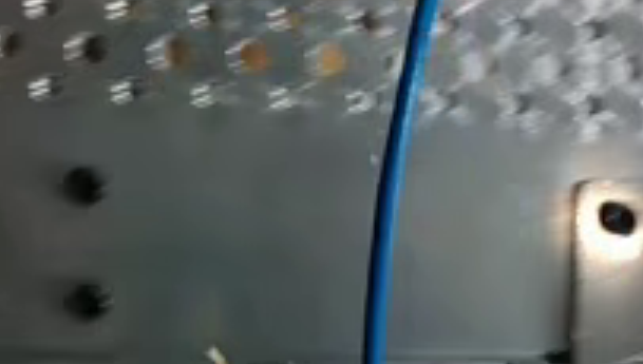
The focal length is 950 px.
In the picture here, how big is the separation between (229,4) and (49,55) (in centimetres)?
4.7

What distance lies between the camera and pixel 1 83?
0.250 meters

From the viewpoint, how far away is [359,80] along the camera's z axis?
0.829 feet

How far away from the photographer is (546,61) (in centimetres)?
25.4

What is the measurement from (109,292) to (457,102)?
0.342ft

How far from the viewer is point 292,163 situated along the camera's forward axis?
253 millimetres

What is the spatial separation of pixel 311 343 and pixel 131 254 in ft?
0.173

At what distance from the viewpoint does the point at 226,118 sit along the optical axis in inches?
9.91

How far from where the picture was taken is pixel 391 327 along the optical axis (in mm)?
255

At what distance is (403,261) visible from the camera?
0.254m

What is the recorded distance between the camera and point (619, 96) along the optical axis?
255 mm

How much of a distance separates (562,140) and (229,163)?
89 mm

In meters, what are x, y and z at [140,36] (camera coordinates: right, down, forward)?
(-0.045, -0.036, 0.250)

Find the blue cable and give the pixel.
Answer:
(391, 166)

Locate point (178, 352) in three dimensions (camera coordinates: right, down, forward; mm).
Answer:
(-38, 45, 253)
